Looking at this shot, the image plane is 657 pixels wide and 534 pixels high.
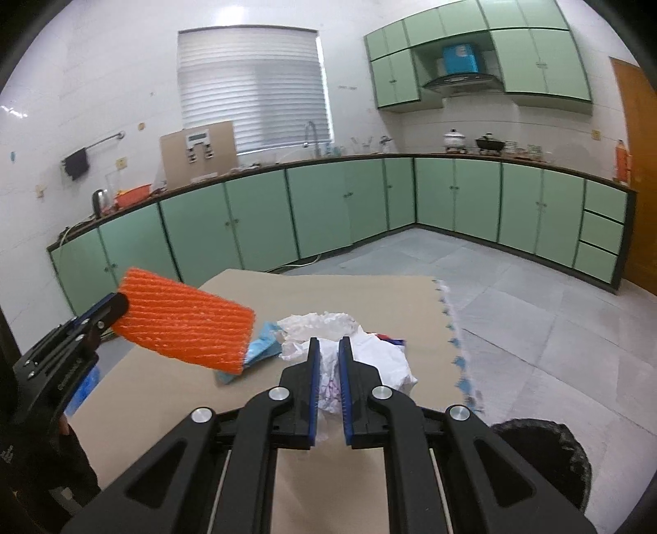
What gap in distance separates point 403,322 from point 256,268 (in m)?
1.495

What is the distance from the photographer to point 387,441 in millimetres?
63

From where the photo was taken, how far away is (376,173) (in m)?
2.023

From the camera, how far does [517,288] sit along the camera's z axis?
4.142 feet

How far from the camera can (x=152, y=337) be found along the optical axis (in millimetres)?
160

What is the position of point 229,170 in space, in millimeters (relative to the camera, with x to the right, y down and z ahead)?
(-704, -778, 1581)

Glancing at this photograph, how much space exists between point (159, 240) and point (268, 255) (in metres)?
0.768

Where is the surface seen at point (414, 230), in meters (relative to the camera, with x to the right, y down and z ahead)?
(0.876, -0.504, 2.447)

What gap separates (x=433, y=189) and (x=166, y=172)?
7.424ft

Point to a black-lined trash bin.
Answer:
[546, 456]

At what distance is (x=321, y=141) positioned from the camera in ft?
7.272

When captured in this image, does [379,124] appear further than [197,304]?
Yes

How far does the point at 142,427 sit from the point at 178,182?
1654 mm

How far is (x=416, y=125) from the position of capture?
2.518 metres

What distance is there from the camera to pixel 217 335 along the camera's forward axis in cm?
19.1

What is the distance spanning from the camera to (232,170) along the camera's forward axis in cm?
155.7

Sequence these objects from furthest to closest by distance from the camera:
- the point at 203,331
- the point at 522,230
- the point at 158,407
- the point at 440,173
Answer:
the point at 440,173 > the point at 522,230 > the point at 158,407 > the point at 203,331

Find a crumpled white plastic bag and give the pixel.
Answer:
(370, 357)

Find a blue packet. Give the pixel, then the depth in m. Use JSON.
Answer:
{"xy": [263, 349], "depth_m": 0.332}
